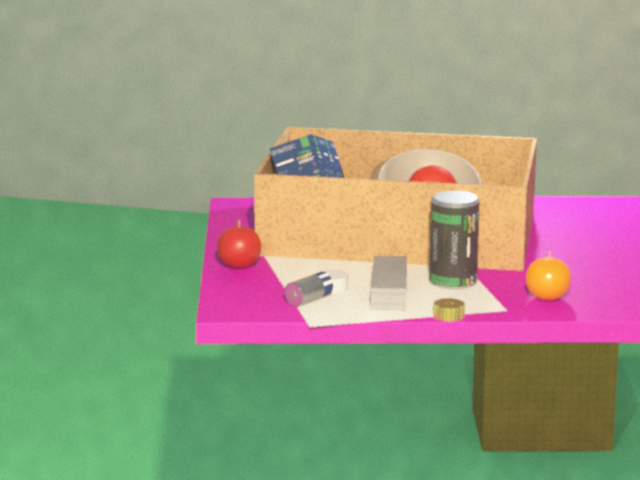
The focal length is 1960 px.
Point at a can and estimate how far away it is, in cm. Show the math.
Position in the image: (454, 239)
Edges: (453, 288), (455, 191)
Size in pixels = sqrt((455 - 453)^2 + (288 - 191)^2) = 97 px
Actual size ≈ 13.1 cm
Depth = focal length * actual size / size in pixels = 1960 * 13.1 / 97 = 264.7 cm
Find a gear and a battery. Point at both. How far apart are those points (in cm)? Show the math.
Gear: at (448, 309), depth ≈ 253.4 cm
Battery: at (308, 288), depth ≈ 258.3 cm
Gap in the image plane ≈ 18.3 cm
Depth gap = 258.3 - 253.4 = 4.9 cm
Distance = sqrt(gap in the image plane^2 + depth gap^2) = sqrt(18.3^2 + 4.9^2) = 18.9 cm
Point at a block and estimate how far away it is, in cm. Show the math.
Position in the image: (389, 283)
Edges: (371, 283), (406, 283)
Size in pixels = 406 - 371 = 35 px
Actual size ≈ 4.6 cm
Depth = focal length * actual size / size in pixels = 1960 * 4.6 / 35 = 257.6 cm
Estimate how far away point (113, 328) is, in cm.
489.8
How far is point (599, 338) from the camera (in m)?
2.547
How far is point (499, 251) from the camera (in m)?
2.727
